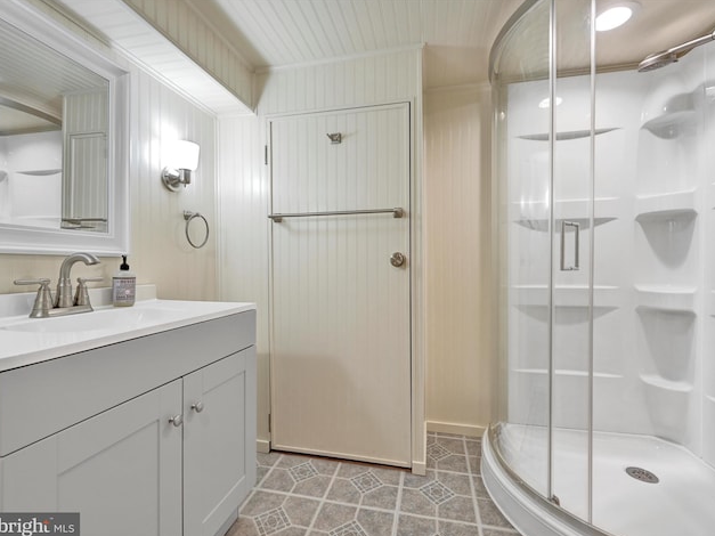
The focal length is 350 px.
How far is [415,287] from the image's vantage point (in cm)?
180

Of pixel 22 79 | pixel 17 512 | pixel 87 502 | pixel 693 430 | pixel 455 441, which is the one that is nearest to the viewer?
pixel 17 512

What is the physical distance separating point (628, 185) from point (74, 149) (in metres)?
2.42

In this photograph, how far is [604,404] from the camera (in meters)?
1.79

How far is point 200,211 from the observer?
192cm

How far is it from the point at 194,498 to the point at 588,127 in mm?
2023

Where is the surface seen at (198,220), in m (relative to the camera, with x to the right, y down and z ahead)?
(-0.87, -0.26, 1.91)

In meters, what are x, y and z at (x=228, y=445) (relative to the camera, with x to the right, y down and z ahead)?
(-0.48, 0.66, 1.29)

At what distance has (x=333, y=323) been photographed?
1913 millimetres

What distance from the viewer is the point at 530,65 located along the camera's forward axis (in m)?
1.54

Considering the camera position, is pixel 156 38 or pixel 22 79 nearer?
pixel 22 79

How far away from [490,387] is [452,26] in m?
1.97

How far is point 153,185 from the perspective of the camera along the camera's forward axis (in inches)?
63.2

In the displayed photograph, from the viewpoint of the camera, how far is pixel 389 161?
1814mm

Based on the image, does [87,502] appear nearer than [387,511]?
Yes

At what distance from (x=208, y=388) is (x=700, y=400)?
2.15 m

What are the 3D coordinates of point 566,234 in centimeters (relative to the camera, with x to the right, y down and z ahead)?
(87, -14, 146)

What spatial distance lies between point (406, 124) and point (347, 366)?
4.29 feet

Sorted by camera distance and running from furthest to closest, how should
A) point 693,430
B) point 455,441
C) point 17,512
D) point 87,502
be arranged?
point 455,441, point 693,430, point 87,502, point 17,512

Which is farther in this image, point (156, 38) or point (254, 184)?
point (254, 184)

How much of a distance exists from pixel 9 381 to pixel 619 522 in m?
1.84

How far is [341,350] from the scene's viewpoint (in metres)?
1.90

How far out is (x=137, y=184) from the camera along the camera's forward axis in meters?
1.52
